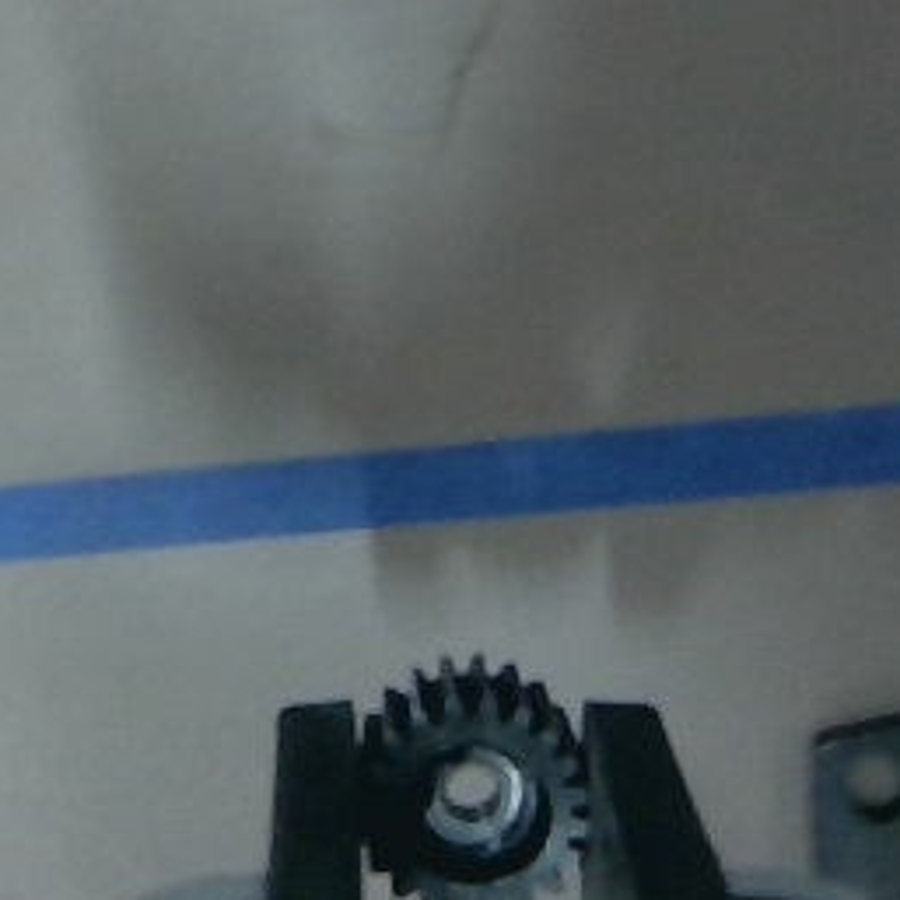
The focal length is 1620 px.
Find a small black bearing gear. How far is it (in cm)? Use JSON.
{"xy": [478, 796], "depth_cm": 14.3}
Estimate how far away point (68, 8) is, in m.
0.186
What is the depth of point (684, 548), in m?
0.191
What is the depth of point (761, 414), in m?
0.186
